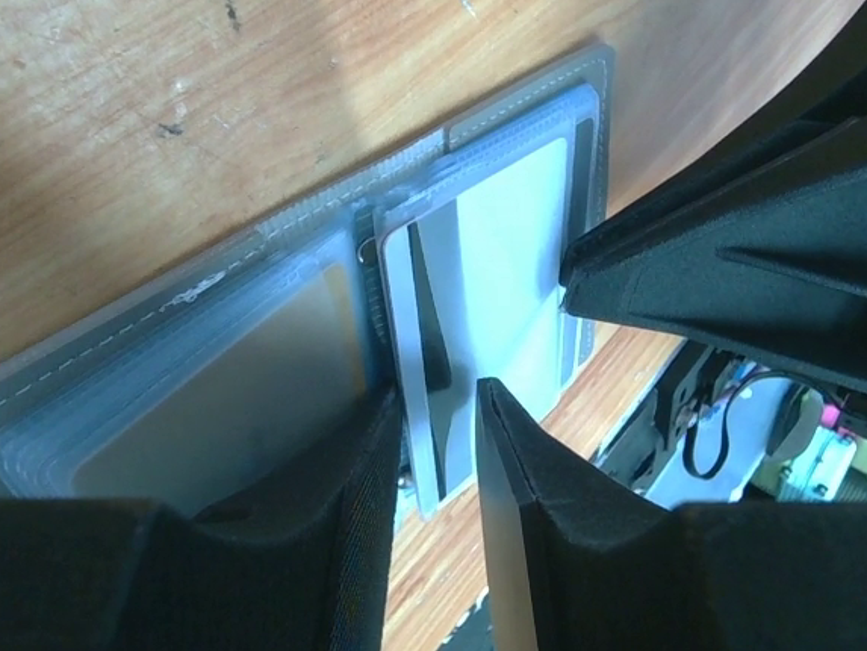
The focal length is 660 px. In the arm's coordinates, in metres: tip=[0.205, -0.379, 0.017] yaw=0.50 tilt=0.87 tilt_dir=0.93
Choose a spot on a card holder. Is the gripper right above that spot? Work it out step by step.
Card holder: at (186, 388)
Spot straight below the gripper: (424, 376)
Offset right in the picture ≈ -0.052 m
Offset up in the picture ≈ 0.025 m
Picture right, in the arm's axes = (cos(yaw), sin(yaw)) = (cos(0.50), sin(0.50)) = (0.878, 0.479)
Picture up, in the arm's axes = (-sin(yaw), cos(yaw)) = (-0.479, 0.878)
Move = offset right × picture right + offset up × picture up = -0.052 × (0.878, 0.479) + 0.025 × (-0.479, 0.878) = (-0.058, -0.003) m
Goal = tip + move = (0.205, -0.379) + (-0.058, -0.003) = (0.147, -0.382) m
Distance to move = √((-0.058)² + (-0.003)²) = 0.058 m
Lined up (within 0.02 m)? 0.058 ≥ 0.02, so no
